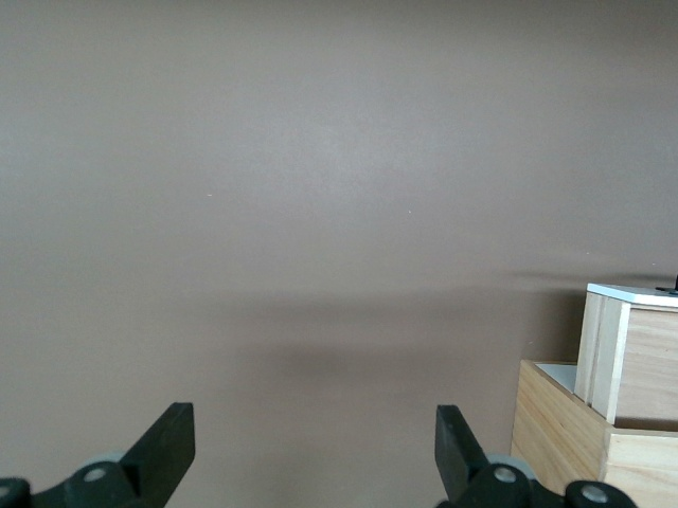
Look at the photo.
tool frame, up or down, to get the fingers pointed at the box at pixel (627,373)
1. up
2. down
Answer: 2.
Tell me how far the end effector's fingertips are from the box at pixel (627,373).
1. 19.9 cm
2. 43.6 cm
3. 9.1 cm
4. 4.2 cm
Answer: 2.
